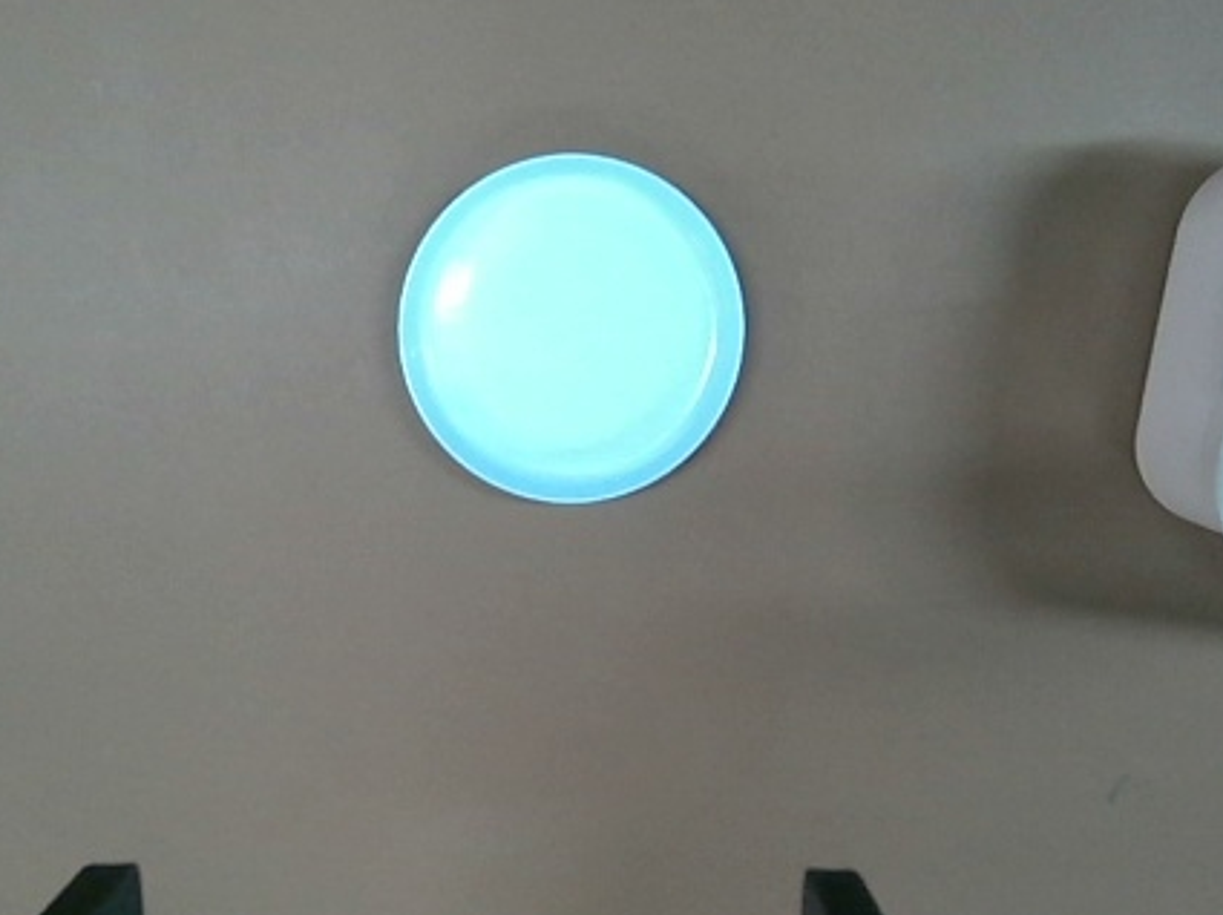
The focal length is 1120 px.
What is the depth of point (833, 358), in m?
0.616
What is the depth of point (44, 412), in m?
0.634
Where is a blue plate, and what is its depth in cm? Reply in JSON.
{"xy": [574, 303], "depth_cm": 61.0}
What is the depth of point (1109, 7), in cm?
58.5
